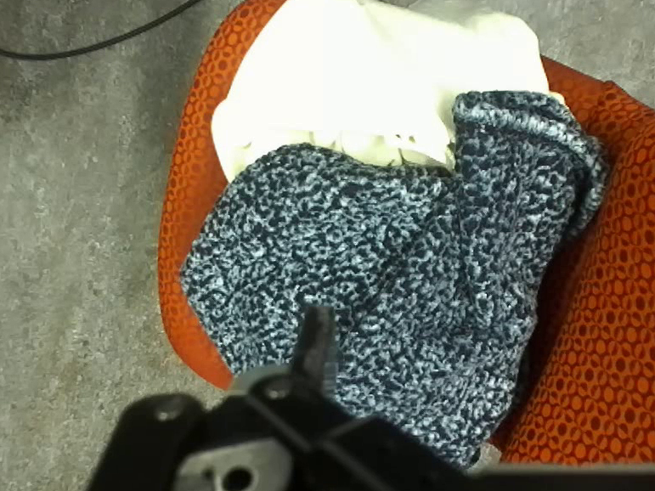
Q1. Work out how far the spot at pixel (1, 238) is from the camera's viewpoint.
A1. 4.3 ft

Q2. Which is the more faraway one, the spot at pixel (302, 269) or the spot at pixel (188, 64)?
A2. the spot at pixel (188, 64)

Q3. How far apart are the spot at pixel (1, 238) and the spot at pixel (58, 375) in real space, point to point?
A3. 1.0 ft

Q4. Is the spot at pixel (58, 375) farther from the camera than the spot at pixel (310, 2)? Return a boolean.
A4. true

Q5. I'd like the distance from the camera to the spot at pixel (87, 259).
A5. 4.3 ft

Q6. How far from the camera would you say the spot at pixel (148, 388) is?
A6. 4.6 ft

